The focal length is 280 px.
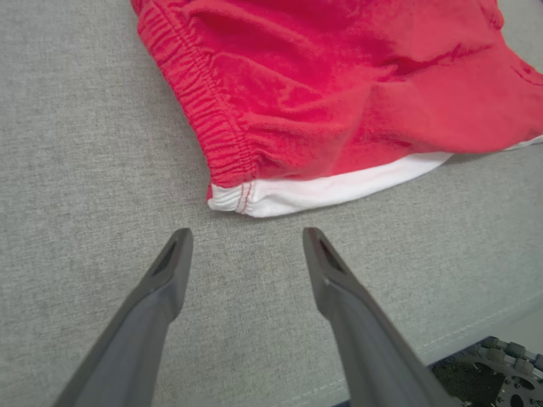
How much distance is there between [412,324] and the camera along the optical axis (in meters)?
0.155

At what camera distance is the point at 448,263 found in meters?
0.172

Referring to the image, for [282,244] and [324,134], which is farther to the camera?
[282,244]

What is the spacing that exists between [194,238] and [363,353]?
9.3cm

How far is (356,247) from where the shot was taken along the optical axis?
0.156 metres

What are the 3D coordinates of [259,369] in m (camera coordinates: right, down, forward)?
(-0.006, 0.078, 0.126)

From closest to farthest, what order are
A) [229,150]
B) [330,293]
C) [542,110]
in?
1. [330,293]
2. [229,150]
3. [542,110]

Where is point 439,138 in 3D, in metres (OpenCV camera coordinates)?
(0.097, -0.038, 0.165)

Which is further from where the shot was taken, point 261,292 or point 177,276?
point 261,292

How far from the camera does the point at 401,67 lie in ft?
0.603

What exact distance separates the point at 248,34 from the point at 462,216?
16.9cm

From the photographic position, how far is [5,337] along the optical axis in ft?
0.327

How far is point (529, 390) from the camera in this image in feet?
1.168

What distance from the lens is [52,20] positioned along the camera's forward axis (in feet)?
0.492

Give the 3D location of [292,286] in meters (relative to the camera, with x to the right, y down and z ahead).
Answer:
(0.011, 0.042, 0.141)

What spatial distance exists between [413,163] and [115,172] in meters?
0.169

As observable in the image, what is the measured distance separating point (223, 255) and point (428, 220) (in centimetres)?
12.8

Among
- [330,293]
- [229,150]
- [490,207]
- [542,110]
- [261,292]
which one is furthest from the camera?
[542,110]

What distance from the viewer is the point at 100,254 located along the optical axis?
0.389ft

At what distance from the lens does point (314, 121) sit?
12.4 centimetres

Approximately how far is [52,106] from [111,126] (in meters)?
0.031

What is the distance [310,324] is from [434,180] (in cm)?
12.2
